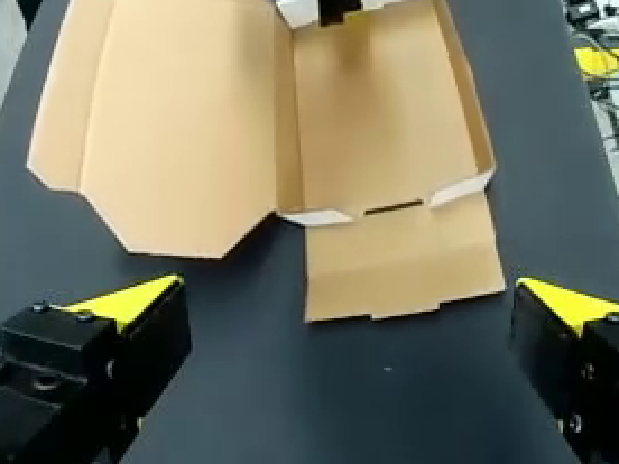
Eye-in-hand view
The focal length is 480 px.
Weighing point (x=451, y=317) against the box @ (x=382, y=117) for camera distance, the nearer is point (x=451, y=317).
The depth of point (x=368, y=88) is 376 mm.
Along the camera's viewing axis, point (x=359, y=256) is 343 mm out.
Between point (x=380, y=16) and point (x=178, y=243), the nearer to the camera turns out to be point (x=178, y=243).
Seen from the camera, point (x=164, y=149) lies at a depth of 332 mm.
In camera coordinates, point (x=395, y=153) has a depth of 354 mm.
